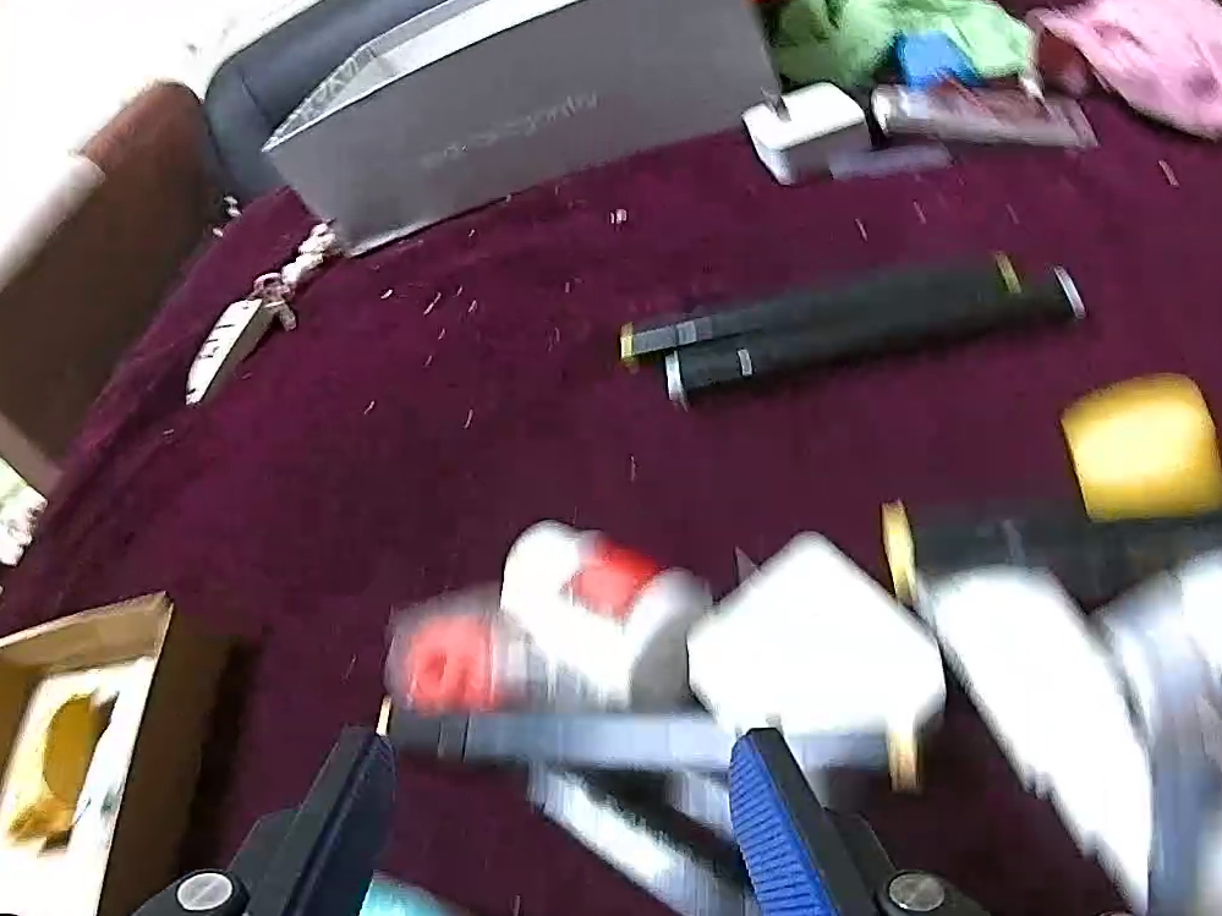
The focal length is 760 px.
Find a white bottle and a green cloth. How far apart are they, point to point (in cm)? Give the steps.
White bottle: pixel (611, 618), depth: about 18.4 cm
Green cloth: pixel (836, 32), depth: about 33.6 cm
Difference across the image: about 35.0 cm
Depth difference = 33.6 - 18.4 = 15.2 cm
Total distance = sqrt(difference across the image^2 + depth difference^2) = sqrt(35.0^2 + 15.2^2) = 38.2 cm
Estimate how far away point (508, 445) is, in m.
0.285
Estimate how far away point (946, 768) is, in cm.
15.6
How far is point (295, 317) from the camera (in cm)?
44.0
